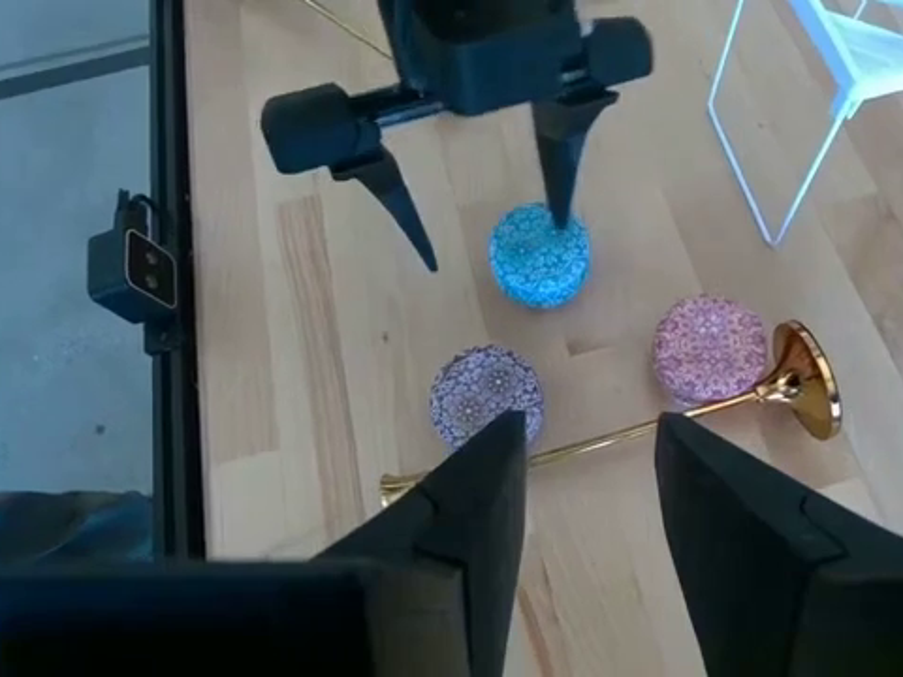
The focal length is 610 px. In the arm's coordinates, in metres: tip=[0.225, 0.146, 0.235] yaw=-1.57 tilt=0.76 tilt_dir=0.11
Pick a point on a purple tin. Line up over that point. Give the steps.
Purple tin: at (488, 392)
Spot straight below the gripper: (603, 540)
Gap right in the image ≈ -0.061 m
Gap up in the image ≈ 0.076 m
Image right, in the arm's axes = (cos(yaw), sin(yaw)) = (cos(-1.57), sin(-1.57)) = (0.001, -1.000)
Image up, in the arm's axes = (-sin(yaw), cos(yaw)) = (1.000, 0.001)
Move = gap right × image right + gap up × image up = -0.061 × (0.001, -1.000) + 0.076 × (1.000, 0.001) = (0.076, 0.061) m
Target = tip + move = (0.225, 0.146) + (0.076, 0.061) = (0.301, 0.207) m
Length of the move = √(0.076² + 0.061²) = 0.097 m
Already lined up (within 0.02 m)? 0.097 ≥ 0.02, so no
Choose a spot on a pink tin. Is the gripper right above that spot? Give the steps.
Pink tin: at (712, 348)
Spot straight below the gripper: (603, 540)
Gap right in the image ≈ 0.063 m
Gap up in the image ≈ 0.099 m
Image right, in the arm's axes = (cos(yaw), sin(yaw)) = (cos(-1.57), sin(-1.57)) = (0.001, -1.000)
Image up, in the arm's axes = (-sin(yaw), cos(yaw)) = (1.000, 0.001)
Move = gap right × image right + gap up × image up = 0.063 × (0.001, -1.000) + 0.099 × (1.000, 0.001) = (0.099, -0.063) m
Target = tip + move = (0.225, 0.146) + (0.099, -0.063) = (0.324, 0.083) m
Length of the move = √(0.099² + (-0.063)²) = 0.117 m
Lined up (within 0.02 m)? 0.117 ≥ 0.02, so no
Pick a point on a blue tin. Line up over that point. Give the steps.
Blue tin: at (542, 254)
Spot straight below the gripper: (603, 540)
Gap right in the image ≈ -0.031 m
Gap up in the image ≈ 0.161 m
Image right, in the arm's axes = (cos(yaw), sin(yaw)) = (cos(-1.57), sin(-1.57)) = (0.001, -1.000)
Image up, in the arm's axes = (-sin(yaw), cos(yaw)) = (1.000, 0.001)
Move = gap right × image right + gap up × image up = -0.031 × (0.001, -1.000) + 0.161 × (1.000, 0.001) = (0.161, 0.031) m
Target = tip + move = (0.225, 0.146) + (0.161, 0.031) = (0.386, 0.177) m
Length of the move = √(0.161² + 0.031²) = 0.164 m
Already lined up (within 0.02 m)? 0.164 ≥ 0.02, so no
